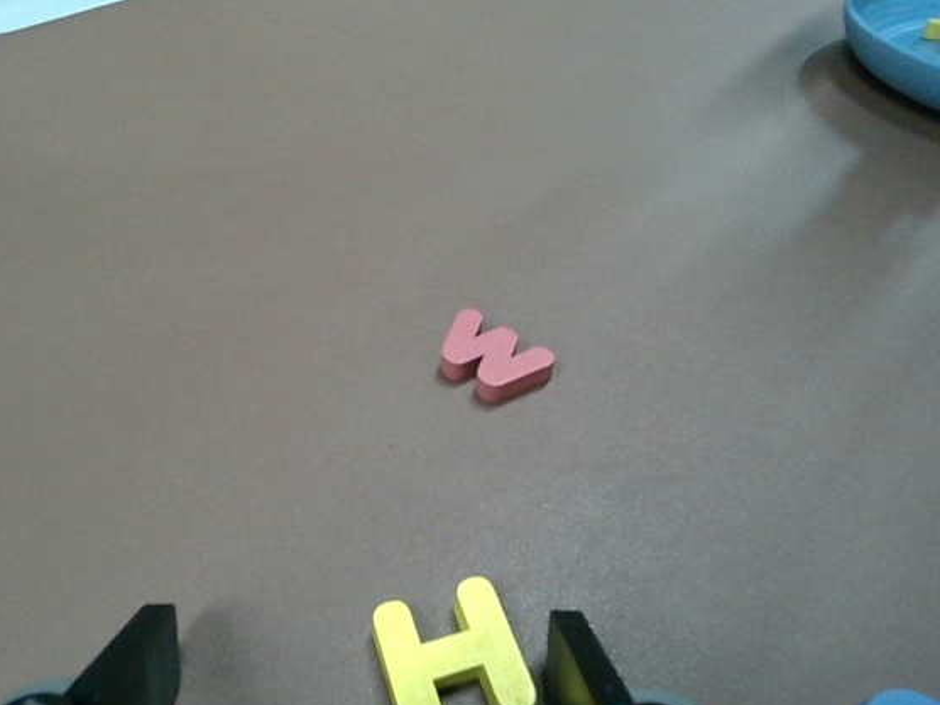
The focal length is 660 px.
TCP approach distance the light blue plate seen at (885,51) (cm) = 17.2
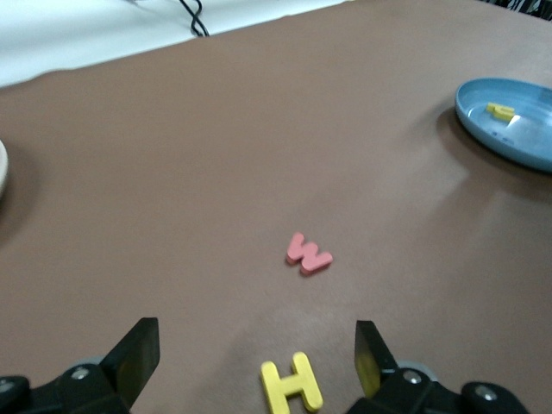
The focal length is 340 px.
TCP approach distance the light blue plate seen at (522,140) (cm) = 25.8
